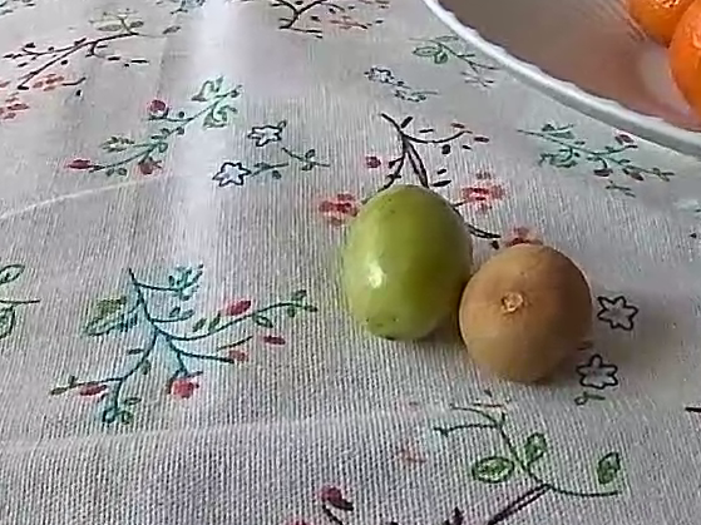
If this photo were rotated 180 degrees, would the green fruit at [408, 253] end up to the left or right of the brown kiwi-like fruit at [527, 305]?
Right.
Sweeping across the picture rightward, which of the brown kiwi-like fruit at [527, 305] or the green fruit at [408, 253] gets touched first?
The green fruit.
